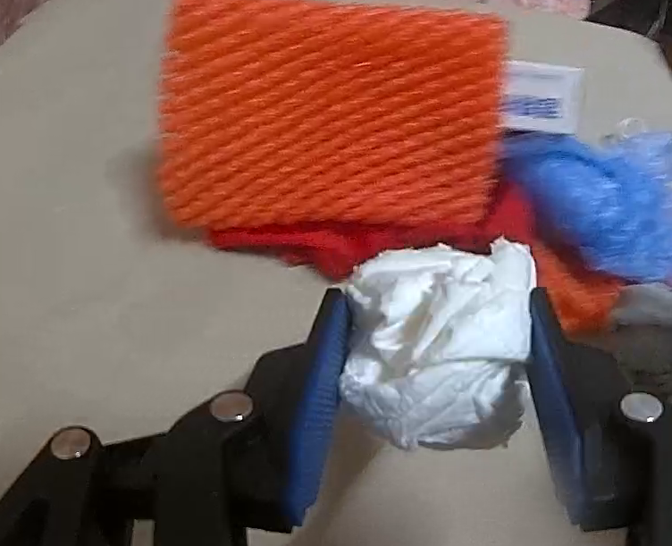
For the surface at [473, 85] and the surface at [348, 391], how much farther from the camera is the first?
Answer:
approximately 9.7cm
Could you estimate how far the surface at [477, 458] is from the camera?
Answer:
approximately 18.8cm
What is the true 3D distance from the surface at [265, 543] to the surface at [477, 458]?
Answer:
approximately 8.1cm
